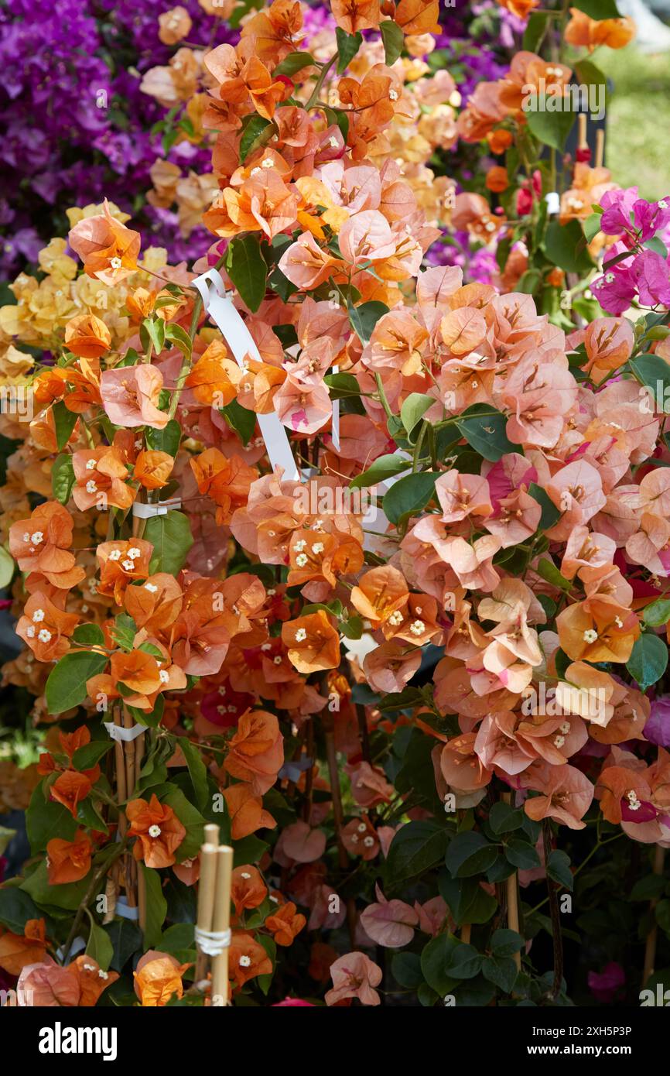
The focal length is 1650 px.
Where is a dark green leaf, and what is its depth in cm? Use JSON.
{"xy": [247, 269], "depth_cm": 111.7}
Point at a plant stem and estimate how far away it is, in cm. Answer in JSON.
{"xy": [553, 910], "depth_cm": 112.5}
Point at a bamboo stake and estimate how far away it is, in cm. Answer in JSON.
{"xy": [512, 896], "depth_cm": 111.8}
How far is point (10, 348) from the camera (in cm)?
126.8
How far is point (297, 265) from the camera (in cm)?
106.6
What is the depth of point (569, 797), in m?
1.055
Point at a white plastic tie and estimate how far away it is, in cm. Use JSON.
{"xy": [241, 351], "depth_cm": 110.0}
